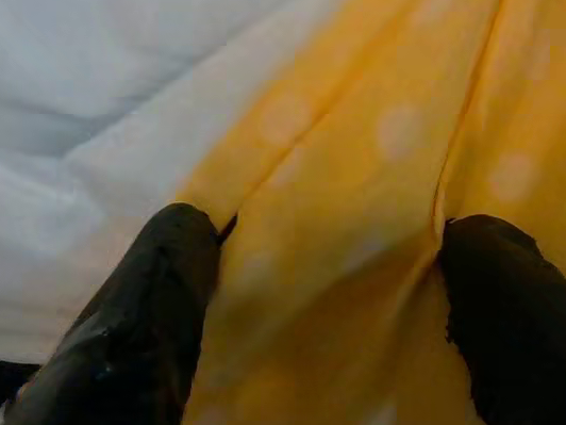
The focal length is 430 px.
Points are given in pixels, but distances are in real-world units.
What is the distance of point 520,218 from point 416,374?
0.134 feet

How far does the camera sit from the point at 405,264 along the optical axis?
3.68 inches

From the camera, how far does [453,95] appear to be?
0.291 feet

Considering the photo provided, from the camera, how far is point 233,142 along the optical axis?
0.321ft

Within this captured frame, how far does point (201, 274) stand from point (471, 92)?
67mm

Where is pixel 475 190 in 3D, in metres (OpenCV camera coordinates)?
(0.042, -0.005, 0.094)

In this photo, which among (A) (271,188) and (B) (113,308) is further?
(A) (271,188)

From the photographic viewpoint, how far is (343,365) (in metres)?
0.10

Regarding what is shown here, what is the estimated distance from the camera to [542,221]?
0.09 metres

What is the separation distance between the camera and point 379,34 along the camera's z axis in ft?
0.30

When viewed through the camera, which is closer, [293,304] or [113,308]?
[113,308]

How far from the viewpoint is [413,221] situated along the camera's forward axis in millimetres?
91

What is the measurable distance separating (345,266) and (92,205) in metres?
0.07

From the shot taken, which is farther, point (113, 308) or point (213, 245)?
point (213, 245)

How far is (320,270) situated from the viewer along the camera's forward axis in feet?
0.31

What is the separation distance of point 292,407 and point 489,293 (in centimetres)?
5.0

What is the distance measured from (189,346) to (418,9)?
8.0 cm

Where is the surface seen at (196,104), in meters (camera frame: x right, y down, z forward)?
(-0.021, -0.026, 0.103)

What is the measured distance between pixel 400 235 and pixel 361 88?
0.03 meters

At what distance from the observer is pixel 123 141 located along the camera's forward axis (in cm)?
10.8

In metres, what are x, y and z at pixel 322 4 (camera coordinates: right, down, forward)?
(0.009, -0.046, 0.094)
